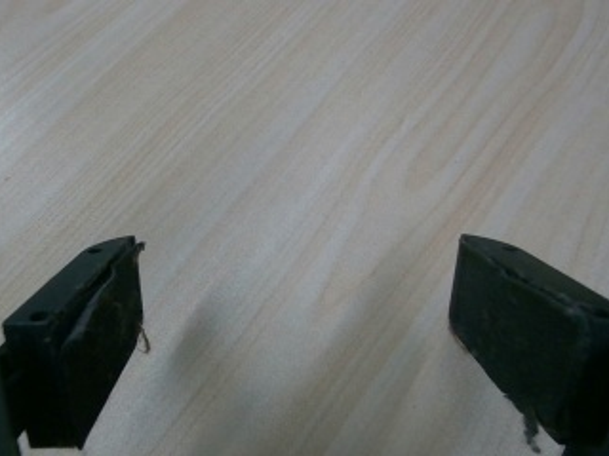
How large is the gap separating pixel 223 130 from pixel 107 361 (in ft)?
0.31

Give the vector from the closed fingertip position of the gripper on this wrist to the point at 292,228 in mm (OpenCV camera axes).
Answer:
(-3, -6, 18)

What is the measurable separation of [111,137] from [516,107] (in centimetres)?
14.6

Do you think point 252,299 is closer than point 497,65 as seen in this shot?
Yes

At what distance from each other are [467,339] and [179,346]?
0.08 metres

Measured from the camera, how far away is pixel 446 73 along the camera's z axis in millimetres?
158

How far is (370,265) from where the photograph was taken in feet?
0.41

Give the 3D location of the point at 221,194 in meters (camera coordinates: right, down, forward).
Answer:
(-0.028, -0.011, 0.136)

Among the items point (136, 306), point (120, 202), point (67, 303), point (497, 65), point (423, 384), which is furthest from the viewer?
point (497, 65)

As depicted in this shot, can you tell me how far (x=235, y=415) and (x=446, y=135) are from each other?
111mm

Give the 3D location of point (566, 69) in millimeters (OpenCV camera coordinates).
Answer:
(93, -57, 157)

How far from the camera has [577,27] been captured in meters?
0.17

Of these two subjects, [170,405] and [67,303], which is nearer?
[67,303]

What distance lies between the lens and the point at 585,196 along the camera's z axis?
0.14 metres

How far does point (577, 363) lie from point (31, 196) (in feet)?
0.52

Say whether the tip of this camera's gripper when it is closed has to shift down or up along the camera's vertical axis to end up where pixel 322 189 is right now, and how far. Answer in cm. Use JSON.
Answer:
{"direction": "up", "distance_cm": 1.9}

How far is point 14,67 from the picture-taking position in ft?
0.55

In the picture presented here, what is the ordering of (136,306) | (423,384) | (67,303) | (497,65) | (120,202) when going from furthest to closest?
(497,65) → (120,202) → (423,384) → (136,306) → (67,303)

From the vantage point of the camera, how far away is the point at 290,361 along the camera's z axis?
0.372 ft

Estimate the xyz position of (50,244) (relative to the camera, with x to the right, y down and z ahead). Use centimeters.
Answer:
(-8.4, 0.5, 12.9)

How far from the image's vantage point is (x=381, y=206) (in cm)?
13.4

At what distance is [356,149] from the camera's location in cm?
14.3

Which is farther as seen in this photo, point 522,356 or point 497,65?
point 497,65

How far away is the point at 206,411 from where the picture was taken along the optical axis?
108mm

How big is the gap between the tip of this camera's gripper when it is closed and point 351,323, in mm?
25

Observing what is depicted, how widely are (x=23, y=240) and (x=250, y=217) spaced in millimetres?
77

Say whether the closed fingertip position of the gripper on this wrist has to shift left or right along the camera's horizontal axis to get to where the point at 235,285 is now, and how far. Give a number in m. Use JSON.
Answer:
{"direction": "left", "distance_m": 0.020}
